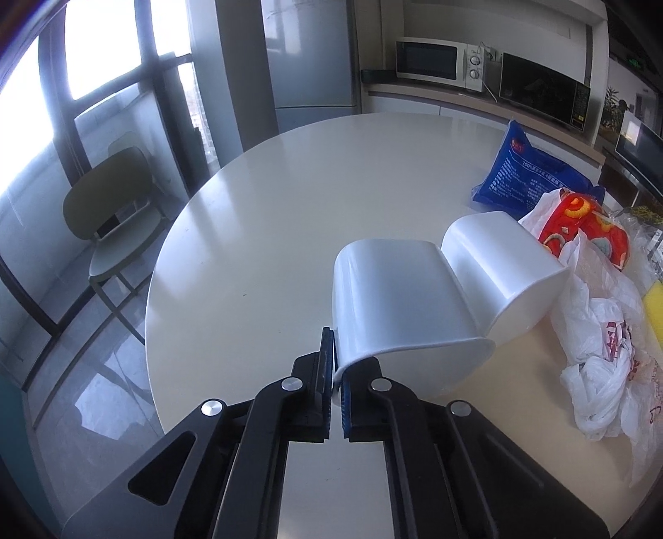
the surface at [339, 116] camera distance (centimeters) ... 110
estimated depth of the surface at [379, 154] (centimeters) ... 33
distance between the surface at [379, 154] and the surface at [339, 116] (centimeters) ... 99
the surface at [509, 355] distance from viewpoint (centimeters) ... 12
depth margin the surface at [496, 282] over the surface at [239, 419] (centimeters) ... 3
the surface at [415, 222] depth estimate (centimeters) ... 22
